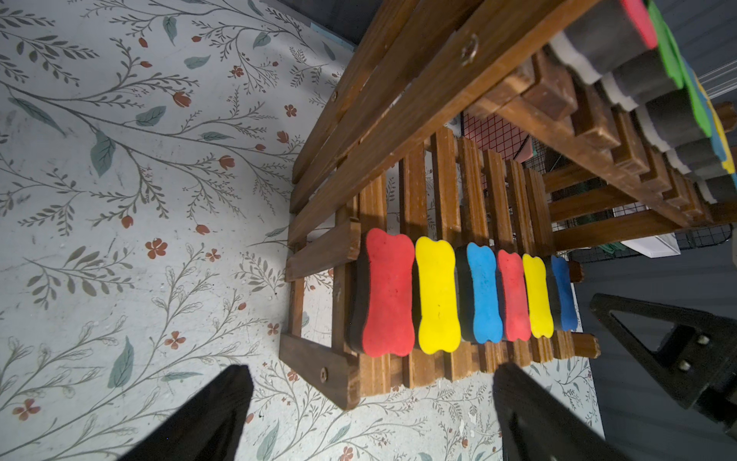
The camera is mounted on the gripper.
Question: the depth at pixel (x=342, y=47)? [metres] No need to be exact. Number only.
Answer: 0.41

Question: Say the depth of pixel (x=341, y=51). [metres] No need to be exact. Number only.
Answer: 0.40

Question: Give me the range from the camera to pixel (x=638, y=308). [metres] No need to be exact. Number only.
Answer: 0.22

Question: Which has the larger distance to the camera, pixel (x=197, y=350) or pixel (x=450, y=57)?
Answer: pixel (x=197, y=350)

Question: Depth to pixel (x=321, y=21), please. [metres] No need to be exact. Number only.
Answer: 0.42

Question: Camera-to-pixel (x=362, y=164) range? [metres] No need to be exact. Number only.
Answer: 0.14

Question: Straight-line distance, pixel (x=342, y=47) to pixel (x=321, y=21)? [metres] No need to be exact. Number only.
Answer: 0.06

